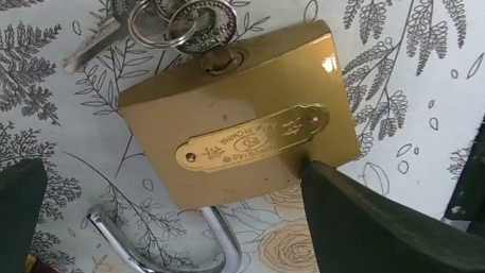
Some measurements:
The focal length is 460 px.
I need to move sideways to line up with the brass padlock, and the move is 2.1 centimetres right.
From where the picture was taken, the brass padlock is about 13.6 centimetres away.
